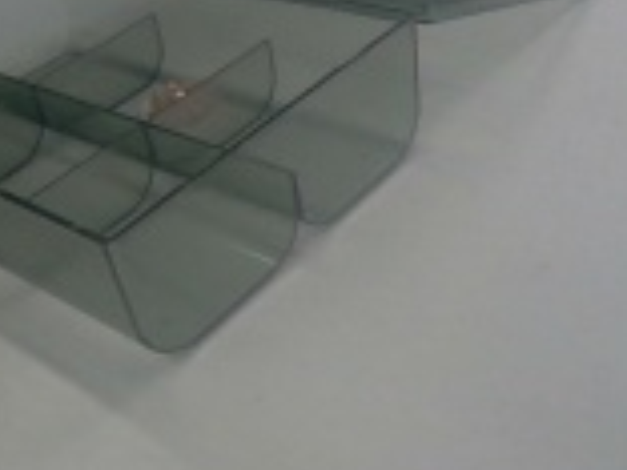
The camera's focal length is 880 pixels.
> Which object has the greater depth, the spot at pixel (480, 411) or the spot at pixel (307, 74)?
spot at pixel (307, 74)
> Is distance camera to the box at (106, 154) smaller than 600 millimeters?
Yes
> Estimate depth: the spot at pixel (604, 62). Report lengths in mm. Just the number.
312
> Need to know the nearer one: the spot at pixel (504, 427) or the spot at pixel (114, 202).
spot at pixel (504, 427)
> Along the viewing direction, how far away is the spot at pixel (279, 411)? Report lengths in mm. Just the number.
204
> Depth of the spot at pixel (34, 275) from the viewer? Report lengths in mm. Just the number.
243
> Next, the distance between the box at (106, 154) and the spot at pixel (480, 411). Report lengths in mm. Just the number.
159
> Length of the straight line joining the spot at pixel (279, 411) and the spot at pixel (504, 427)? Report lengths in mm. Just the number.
52
